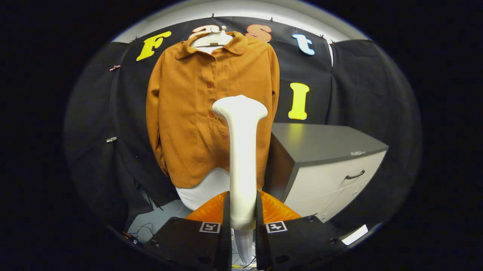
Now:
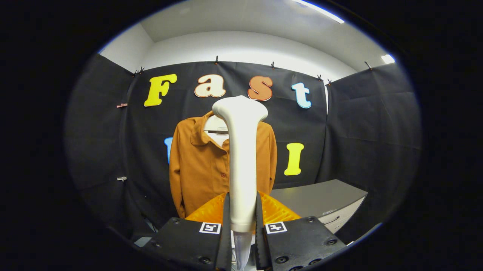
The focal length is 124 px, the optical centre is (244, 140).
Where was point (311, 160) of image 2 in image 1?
[317, 104]
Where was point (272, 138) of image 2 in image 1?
[272, 53]
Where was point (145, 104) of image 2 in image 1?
[138, 58]
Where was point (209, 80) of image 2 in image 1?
[204, 29]
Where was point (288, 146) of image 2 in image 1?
[292, 85]
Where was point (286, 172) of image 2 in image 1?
[290, 115]
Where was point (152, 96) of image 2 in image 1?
[145, 51]
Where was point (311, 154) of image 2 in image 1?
[317, 98]
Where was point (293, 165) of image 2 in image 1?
[297, 107]
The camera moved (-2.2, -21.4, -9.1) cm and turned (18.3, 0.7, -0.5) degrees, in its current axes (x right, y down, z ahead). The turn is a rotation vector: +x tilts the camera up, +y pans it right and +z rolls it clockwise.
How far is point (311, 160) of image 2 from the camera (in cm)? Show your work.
In image 1: (317, 104)
Lens distortion: too large to triangulate
Estimated depth ~ 96.5 cm
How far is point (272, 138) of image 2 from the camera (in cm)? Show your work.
In image 1: (272, 53)
Lens distortion: too large to triangulate
Estimated depth ~ 48.7 cm
